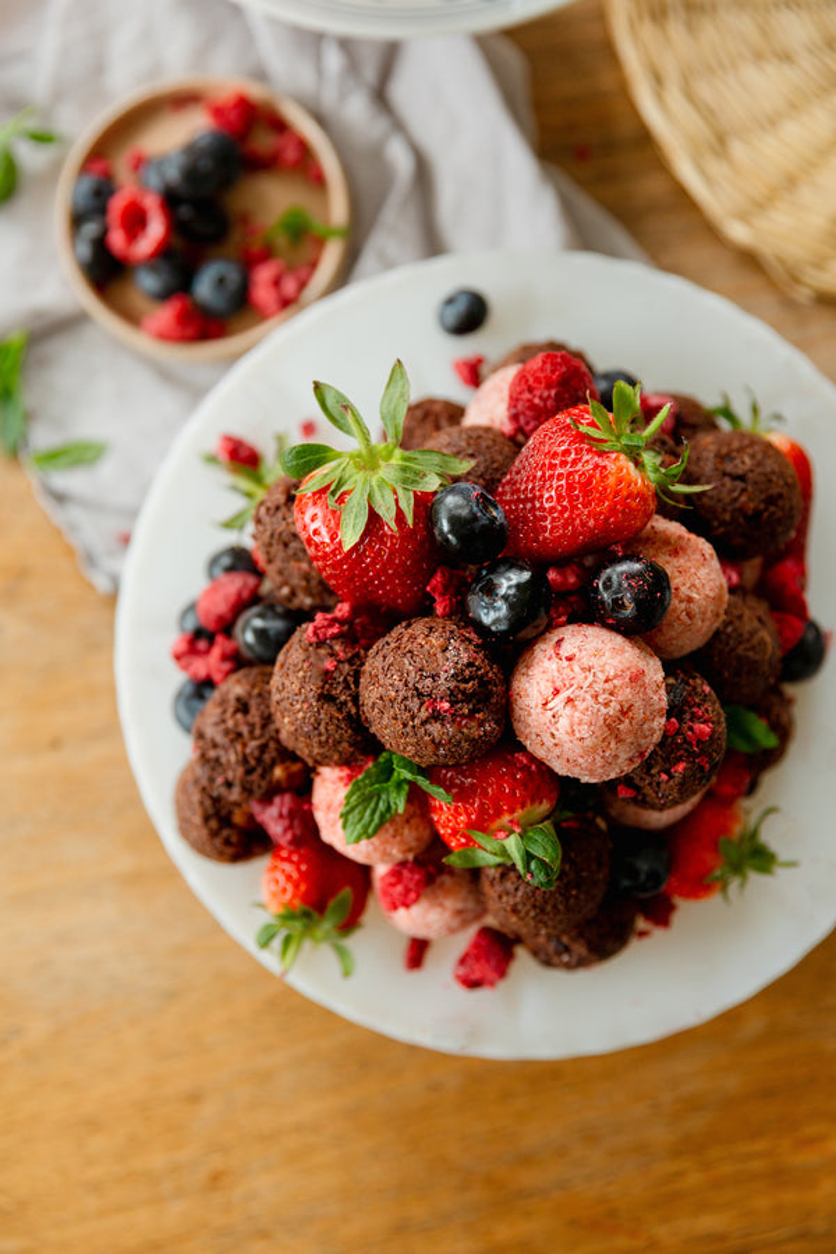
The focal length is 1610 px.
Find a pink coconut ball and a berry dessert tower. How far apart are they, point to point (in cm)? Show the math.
Pink coconut ball: at (588, 701), depth ~ 34.5 cm
Berry dessert tower: at (506, 663), depth ~ 36.6 cm
Difference across the image ~ 1.8 cm
Depth difference = 36.6 - 34.5 = 2.1 cm
Total distance = sqrt(difference across the image**2 + depth difference**2) = sqrt(1.8**2 + 2.1**2) = 2.8 cm
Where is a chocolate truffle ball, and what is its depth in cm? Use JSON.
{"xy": [676, 751], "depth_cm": 36.4}
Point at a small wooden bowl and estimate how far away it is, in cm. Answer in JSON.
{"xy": [248, 197], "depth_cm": 53.3}
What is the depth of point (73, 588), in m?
0.539
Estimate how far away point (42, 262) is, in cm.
54.8
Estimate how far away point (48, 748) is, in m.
0.534
